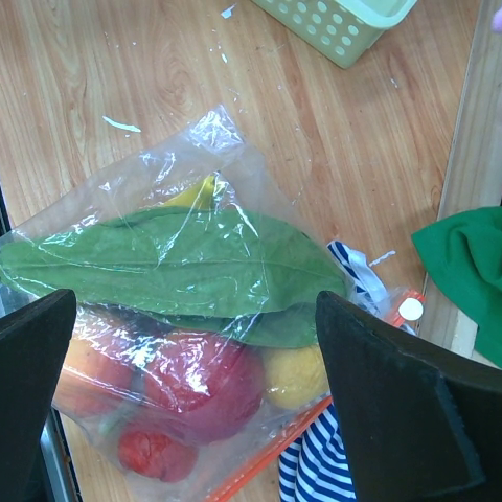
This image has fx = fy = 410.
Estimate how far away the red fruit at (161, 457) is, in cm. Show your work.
True size: about 5.4 cm
Edge pixels: (120, 441), (191, 470)
Size in the image = sqrt((191 - 120)^2 + (470 - 441)^2) = 77 px
Distance = focal length * true size / size in the image = 410 * 5.4 / 77 = 28.8 cm
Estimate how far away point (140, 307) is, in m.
0.245
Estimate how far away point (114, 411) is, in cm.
25.2
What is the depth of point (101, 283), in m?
0.244
